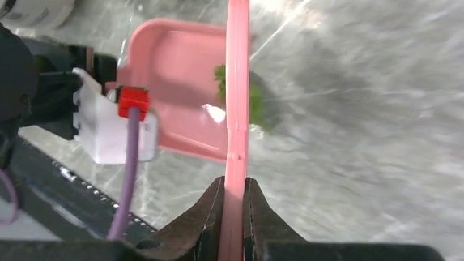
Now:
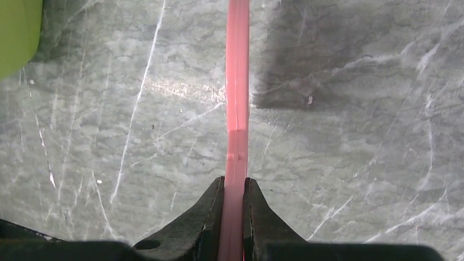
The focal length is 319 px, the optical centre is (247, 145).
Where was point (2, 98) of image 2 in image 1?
[95, 13]
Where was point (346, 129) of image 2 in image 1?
[450, 149]
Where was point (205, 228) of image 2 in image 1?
on the gripper
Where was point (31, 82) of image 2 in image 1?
[140, 7]
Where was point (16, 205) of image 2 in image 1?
hidden
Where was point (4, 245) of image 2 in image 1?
on the gripper
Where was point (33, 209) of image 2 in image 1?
hidden
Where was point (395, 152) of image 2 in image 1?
out of view
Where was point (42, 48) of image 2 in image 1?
out of view
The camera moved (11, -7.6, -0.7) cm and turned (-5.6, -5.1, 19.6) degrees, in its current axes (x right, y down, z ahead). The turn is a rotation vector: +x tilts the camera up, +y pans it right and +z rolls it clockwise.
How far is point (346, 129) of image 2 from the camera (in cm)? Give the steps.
In image 1: (450, 149)
Lens distortion: small
Corrected for the turn = (450, 149) rotated by (5.6, 5.1, -19.6) degrees = (478, 39)
Parallax in x = 478 − 346 = 132 px
Pixels from centre = 478 − 247 = 231 px
Depth = (focal length × move right − pixels from centre × move ahead) ÷ parallax = (319 × 11 − 231 × (-0.7)) ÷ 132 = (3509 − (-161.7)) ÷ 132 = 3670.7 ÷ 132 = 27.8 cm
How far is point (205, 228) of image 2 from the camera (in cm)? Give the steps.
In image 1: it moves with the camera, so can't triangulate
Depth by eye ≈ 8.5 cm
